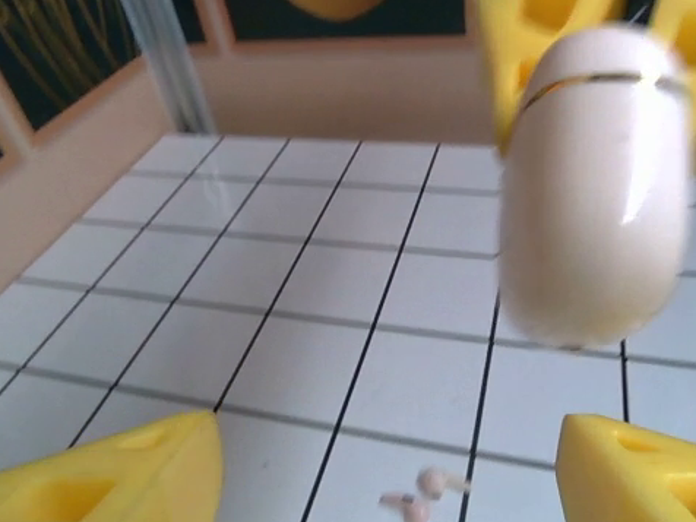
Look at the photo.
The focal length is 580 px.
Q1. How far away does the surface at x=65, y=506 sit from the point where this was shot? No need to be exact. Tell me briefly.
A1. Seen from the camera, the surface at x=65, y=506 lies at a depth of 3 inches.

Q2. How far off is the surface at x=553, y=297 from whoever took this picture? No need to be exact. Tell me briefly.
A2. Along the camera's viewing axis, the surface at x=553, y=297 is 3 inches out.

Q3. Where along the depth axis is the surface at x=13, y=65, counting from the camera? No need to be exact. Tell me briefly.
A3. The surface at x=13, y=65 sits 24 inches from the camera.

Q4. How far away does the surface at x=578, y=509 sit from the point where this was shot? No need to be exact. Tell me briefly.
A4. The surface at x=578, y=509 is at a depth of 3 inches.

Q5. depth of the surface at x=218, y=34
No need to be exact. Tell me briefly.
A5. Along the camera's viewing axis, the surface at x=218, y=34 is 30 inches out.

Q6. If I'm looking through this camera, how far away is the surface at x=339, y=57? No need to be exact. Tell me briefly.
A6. In camera coordinates, the surface at x=339, y=57 has a depth of 29 inches.

